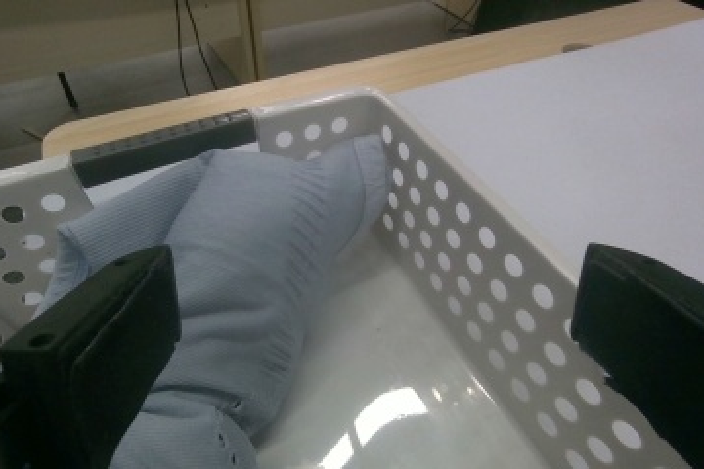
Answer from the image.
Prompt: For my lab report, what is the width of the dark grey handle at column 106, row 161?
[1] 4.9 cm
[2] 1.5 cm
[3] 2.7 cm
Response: 2

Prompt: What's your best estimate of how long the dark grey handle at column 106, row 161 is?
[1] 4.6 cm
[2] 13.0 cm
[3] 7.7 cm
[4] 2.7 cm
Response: 3

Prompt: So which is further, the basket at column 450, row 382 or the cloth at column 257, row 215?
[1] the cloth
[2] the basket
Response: 2

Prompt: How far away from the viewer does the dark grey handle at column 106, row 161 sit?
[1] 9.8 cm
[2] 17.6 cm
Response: 2

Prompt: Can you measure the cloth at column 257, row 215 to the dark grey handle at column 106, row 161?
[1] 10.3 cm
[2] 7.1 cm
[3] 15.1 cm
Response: 2

